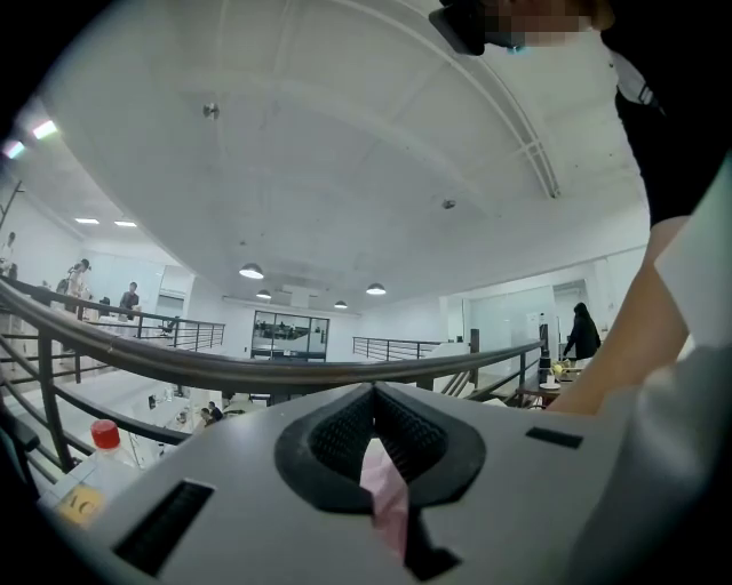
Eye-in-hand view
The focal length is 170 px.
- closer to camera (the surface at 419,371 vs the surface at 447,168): The surface at 419,371
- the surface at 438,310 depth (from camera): 4.49 m
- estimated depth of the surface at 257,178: 2.45 m
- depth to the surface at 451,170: 2.22 m
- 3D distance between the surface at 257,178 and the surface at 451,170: 3.29 m
